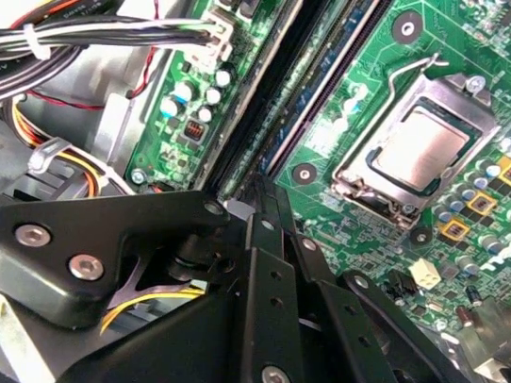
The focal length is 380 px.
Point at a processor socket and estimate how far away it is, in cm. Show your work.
Position in the image: (412, 150)
Opposite edges: (362, 205), (463, 91)
Span in pixels = √((463 − 362)² + (205 − 91)²) = 152 px
Physical span ≈ 6.7 cm
Depth = focal length × physical span / span in pixels = 380 × 6.7 / 152 = 16.8 cm
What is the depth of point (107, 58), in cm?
17.8
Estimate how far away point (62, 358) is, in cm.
6.9
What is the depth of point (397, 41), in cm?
15.1
